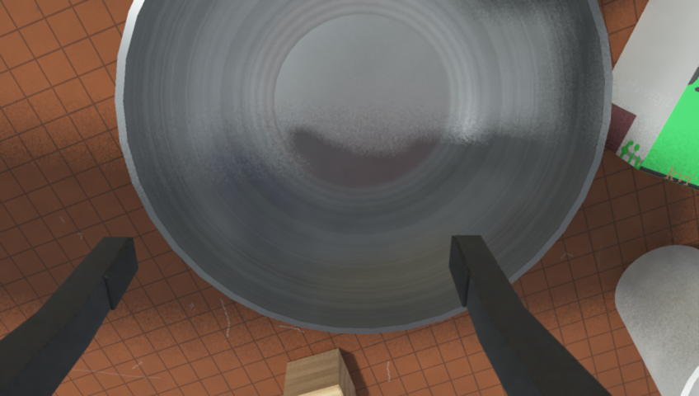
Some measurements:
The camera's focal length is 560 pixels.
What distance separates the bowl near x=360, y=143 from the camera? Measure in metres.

0.261 metres

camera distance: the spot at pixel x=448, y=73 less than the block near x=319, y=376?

yes

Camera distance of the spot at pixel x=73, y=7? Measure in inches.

9.4 inches

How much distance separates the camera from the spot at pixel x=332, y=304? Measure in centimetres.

25.7 centimetres

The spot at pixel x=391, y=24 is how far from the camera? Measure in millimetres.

241 millimetres

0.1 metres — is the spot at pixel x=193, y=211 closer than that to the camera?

no

